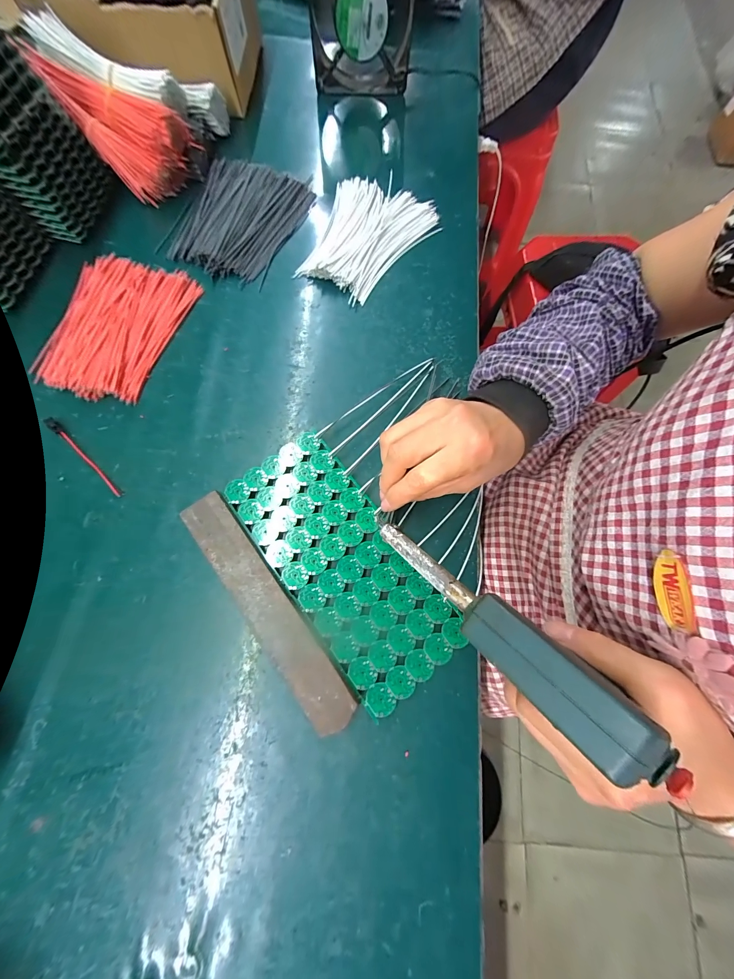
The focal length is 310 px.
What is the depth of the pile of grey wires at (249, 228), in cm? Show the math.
Edge pixels: (271, 168), (213, 277)
Real size ≈ 14.0 cm
Size in the image = sqrt((271 - 213)^2 + (277 - 168)^2) = 123 px
Distance = focal length * real size / size in the image = 310 * 14.0 / 123 = 35.3 cm
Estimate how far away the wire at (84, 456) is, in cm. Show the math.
Edge pixels: (47, 418), (122, 494)
Real size ≈ 9.6 cm
Size in the image = sqrt((122 - 47)^2 + (494 - 418)^2) = 107 px
Distance = focal length * real size / size in the image = 310 * 9.6 / 107 = 27.8 cm
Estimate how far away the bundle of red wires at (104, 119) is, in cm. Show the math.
Edge pixels: (19, 39), (164, 201)
Real size ≈ 23.4 cm
Size in the image = sqrt((164 - 19)^2 + (201 - 39)^2) = 217 px
Distance = focal length * real size / size in the image = 310 * 23.4 / 217 = 33.4 cm
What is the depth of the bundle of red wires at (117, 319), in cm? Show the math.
Edge pixels: (148, 266), (80, 398)
Real size ≈ 14.8 cm
Size in the image = sqrt((148 - 80)^2 + (398 - 266)^2) = 148 px
Distance = focal length * real size / size in the image = 310 * 14.8 / 148 = 31.0 cm
